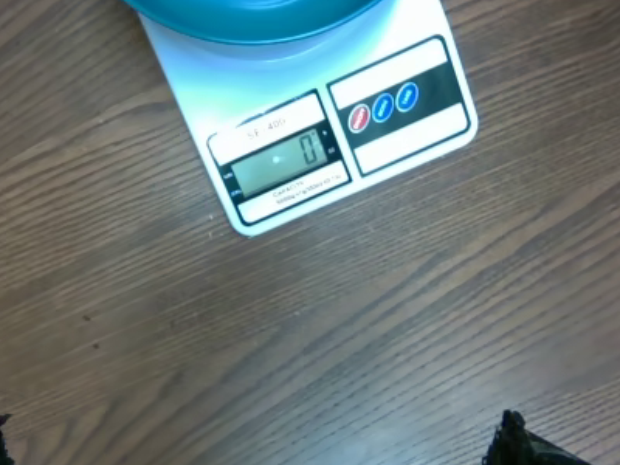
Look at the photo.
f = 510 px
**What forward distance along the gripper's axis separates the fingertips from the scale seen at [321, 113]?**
8.7in

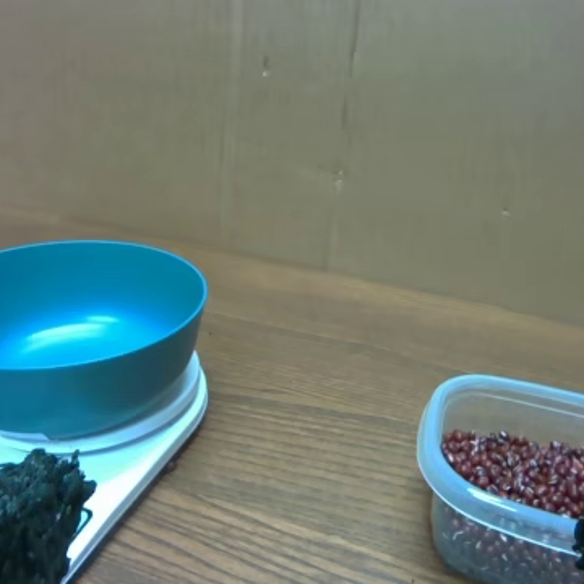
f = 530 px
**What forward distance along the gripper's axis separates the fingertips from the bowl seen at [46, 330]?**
10.3in

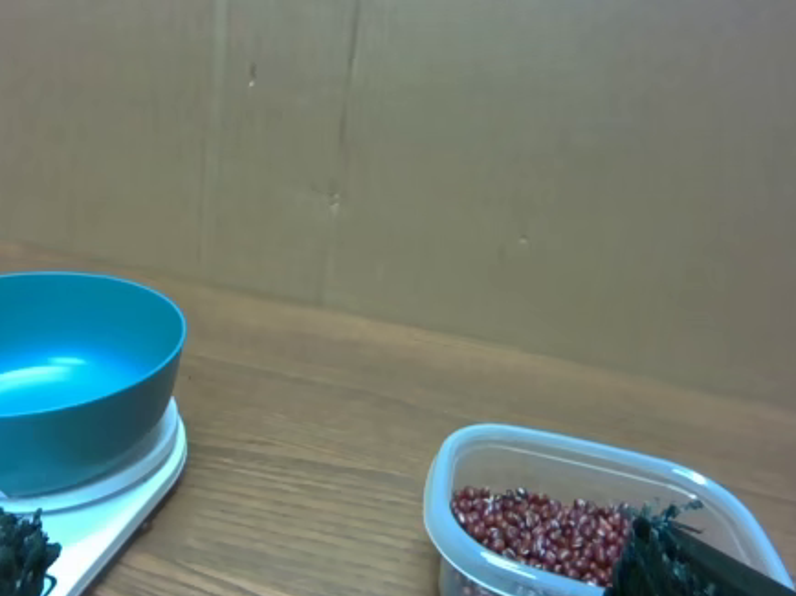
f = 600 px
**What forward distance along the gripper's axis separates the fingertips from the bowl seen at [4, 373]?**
10.2in

